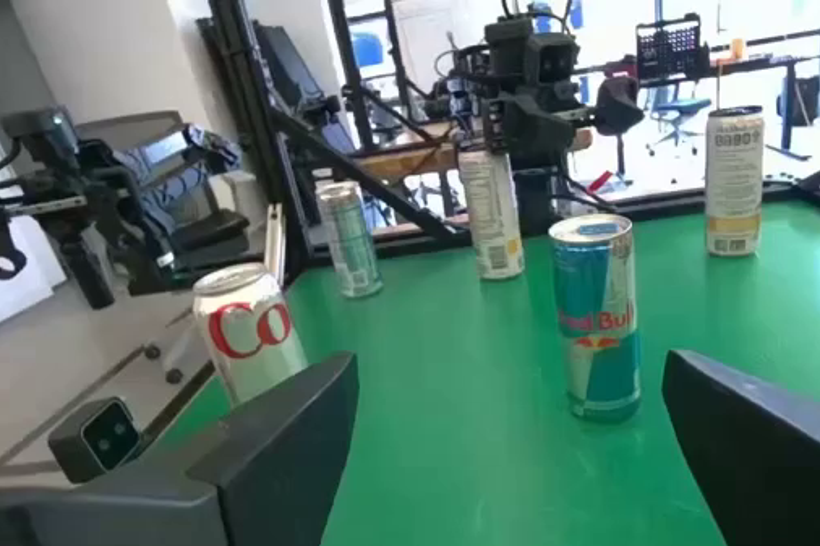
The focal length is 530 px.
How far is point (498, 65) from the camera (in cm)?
59.3
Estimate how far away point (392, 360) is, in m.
0.505
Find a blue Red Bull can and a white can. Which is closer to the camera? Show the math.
Blue Red Bull can: at (593, 240), depth ≈ 31.2 cm
White can: at (733, 123), depth ≈ 54.2 cm
Compare the depths: 31.2 < 54.2
Closer: blue Red Bull can
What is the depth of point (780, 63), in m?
3.351
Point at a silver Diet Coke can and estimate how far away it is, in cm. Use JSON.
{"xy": [240, 308], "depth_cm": 37.5}
